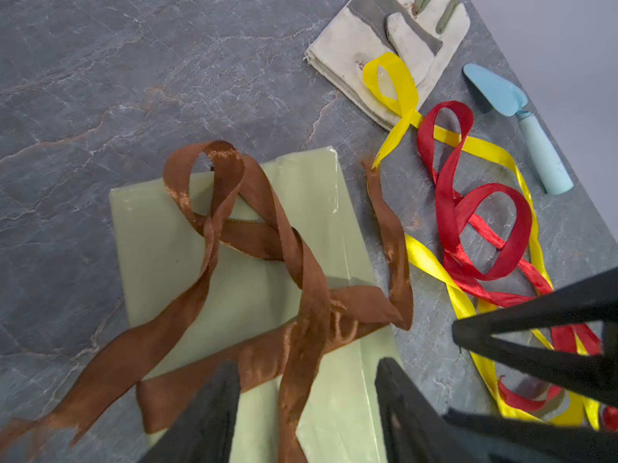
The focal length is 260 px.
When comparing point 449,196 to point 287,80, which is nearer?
point 287,80

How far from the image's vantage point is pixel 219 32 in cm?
23.6

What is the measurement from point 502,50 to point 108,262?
555mm

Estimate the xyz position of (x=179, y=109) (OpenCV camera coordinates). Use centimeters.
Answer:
(-10.5, -9.3, 20.8)

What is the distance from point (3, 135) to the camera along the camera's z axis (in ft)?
0.538

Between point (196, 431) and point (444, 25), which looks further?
point (444, 25)

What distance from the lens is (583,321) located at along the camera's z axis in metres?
0.097

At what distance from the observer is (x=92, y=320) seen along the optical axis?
0.160 metres

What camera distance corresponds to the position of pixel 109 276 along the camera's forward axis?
16.8 centimetres

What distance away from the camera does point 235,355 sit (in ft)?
0.408

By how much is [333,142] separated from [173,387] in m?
0.217

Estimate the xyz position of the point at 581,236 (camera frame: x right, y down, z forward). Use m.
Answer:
(0.360, 0.006, 0.353)

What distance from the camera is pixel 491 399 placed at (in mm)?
248

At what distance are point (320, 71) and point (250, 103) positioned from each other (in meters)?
0.084

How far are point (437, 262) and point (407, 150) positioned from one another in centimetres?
11.9

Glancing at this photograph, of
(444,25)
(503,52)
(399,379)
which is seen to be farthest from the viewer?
(503,52)

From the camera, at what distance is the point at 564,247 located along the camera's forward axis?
0.337 m

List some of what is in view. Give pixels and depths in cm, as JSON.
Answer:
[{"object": "brown ribbon", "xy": [258, 240], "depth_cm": 13.7}]
